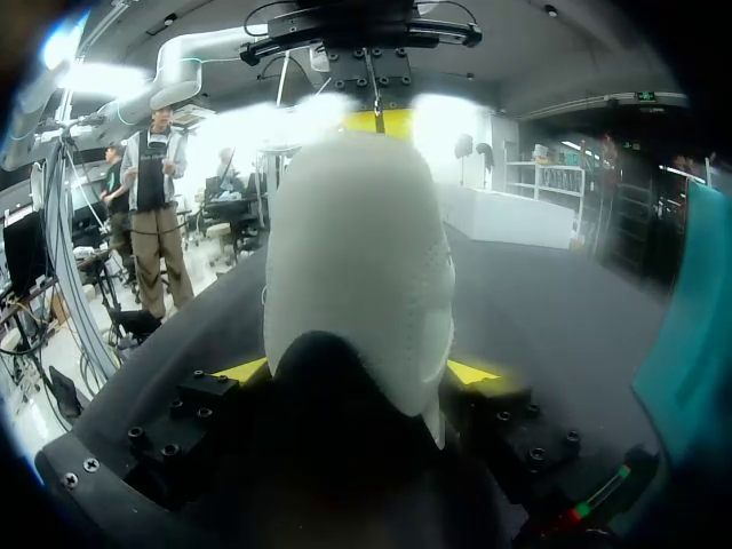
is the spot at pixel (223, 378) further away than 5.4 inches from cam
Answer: No
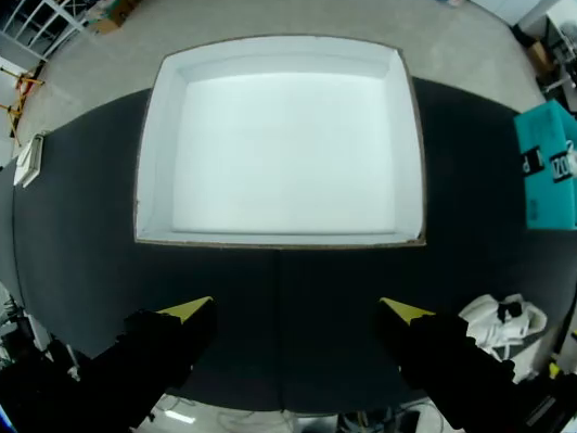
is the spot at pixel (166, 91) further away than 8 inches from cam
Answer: Yes
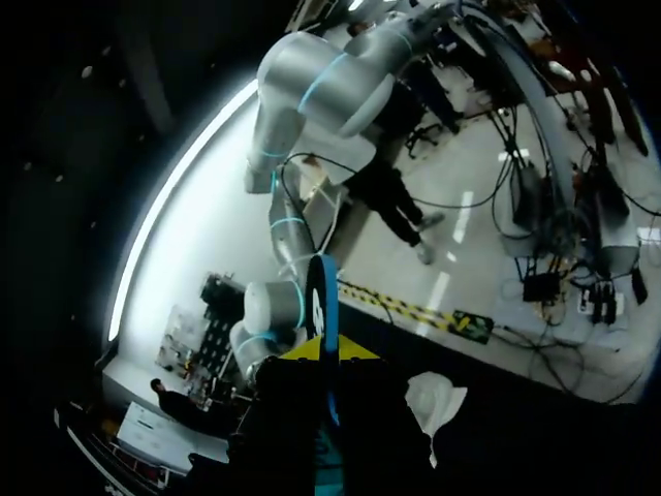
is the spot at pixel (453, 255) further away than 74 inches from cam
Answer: No
